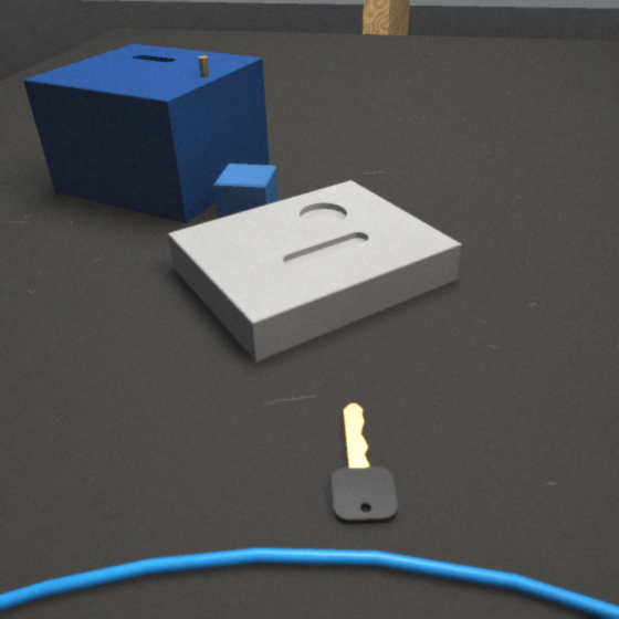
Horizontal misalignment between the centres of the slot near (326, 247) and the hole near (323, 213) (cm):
4.0
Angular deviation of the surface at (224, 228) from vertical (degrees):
90
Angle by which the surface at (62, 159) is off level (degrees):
90
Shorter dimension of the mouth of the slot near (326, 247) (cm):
1.2
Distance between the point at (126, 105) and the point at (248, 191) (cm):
8.9
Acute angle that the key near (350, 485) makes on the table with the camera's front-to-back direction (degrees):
1
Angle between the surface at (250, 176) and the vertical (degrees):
90
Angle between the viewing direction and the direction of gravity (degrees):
54
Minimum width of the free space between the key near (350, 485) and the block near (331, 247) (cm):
4.9
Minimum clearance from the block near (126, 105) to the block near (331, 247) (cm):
4.7
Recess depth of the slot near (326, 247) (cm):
0.4
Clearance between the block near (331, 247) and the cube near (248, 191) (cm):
0.5
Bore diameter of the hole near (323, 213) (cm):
2.7
